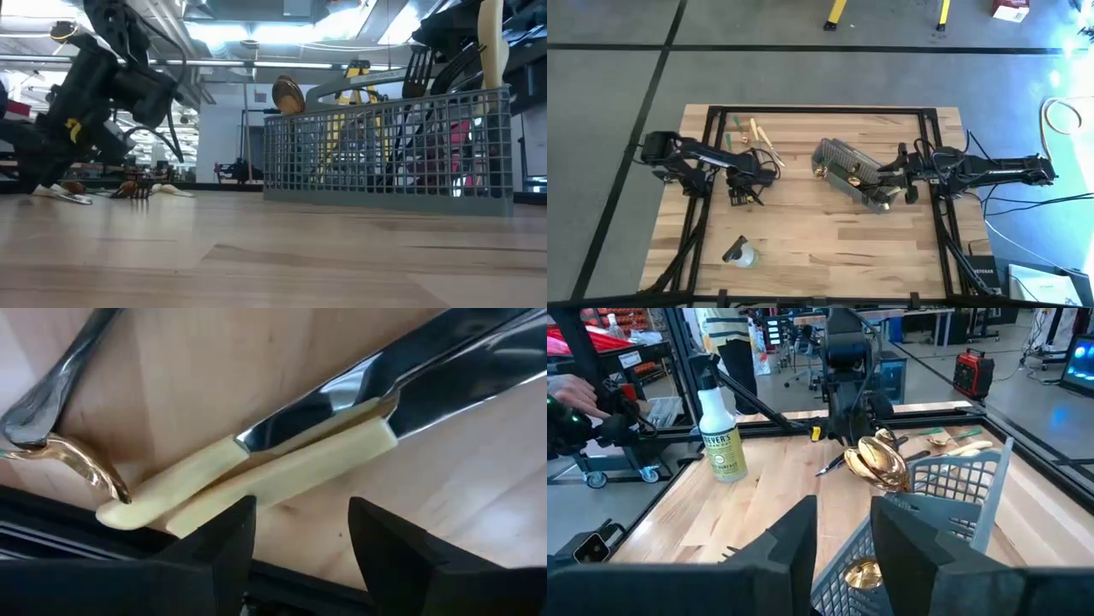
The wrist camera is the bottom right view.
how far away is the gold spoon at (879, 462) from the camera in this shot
29.0 centimetres
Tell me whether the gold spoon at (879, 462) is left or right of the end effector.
right
